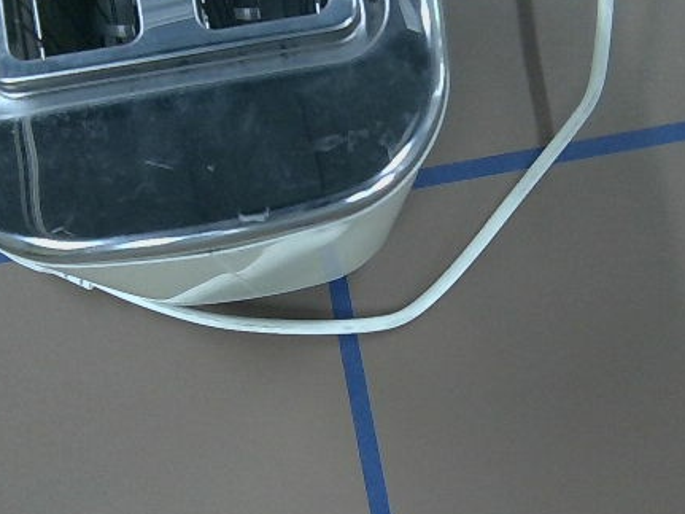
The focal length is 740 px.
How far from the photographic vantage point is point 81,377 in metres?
0.367

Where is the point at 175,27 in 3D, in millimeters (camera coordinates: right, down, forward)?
(-45, -62, 203)

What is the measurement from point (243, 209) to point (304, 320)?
18.0 centimetres

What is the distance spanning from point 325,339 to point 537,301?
11.0 centimetres

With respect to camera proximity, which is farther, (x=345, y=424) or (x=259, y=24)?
(x=345, y=424)

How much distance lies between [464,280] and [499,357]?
42 mm

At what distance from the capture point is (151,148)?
0.198m

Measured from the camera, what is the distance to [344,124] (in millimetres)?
200

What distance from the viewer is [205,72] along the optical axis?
0.660ft

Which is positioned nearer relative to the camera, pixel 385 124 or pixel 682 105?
pixel 385 124

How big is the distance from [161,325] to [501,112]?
0.207 meters

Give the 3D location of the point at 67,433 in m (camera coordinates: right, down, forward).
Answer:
(-0.137, 0.088, 0.363)

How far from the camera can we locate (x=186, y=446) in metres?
0.363

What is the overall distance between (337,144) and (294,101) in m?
0.016

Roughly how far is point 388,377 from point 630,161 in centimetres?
16.9

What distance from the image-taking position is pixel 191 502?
1.178ft

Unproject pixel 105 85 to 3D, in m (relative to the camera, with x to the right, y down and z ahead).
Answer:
(-0.064, -0.046, 0.200)

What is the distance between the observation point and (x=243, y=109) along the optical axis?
20.0 cm

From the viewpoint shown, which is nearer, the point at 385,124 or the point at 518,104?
the point at 385,124

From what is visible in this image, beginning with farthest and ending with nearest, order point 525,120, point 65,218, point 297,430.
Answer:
point 525,120, point 297,430, point 65,218

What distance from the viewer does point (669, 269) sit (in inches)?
14.95

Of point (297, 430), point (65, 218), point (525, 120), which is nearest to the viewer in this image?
point (65, 218)

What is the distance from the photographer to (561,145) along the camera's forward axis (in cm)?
37.5
